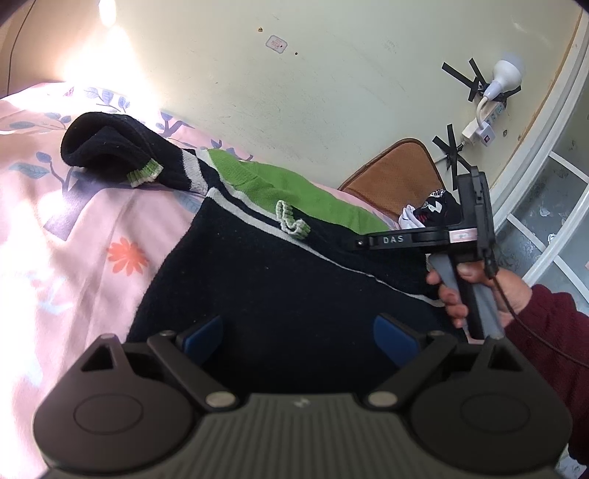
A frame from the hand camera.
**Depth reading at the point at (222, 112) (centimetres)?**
42.3 cm.

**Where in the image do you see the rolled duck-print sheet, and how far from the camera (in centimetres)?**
Not in view.

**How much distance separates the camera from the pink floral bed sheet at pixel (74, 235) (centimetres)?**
13.6 cm.

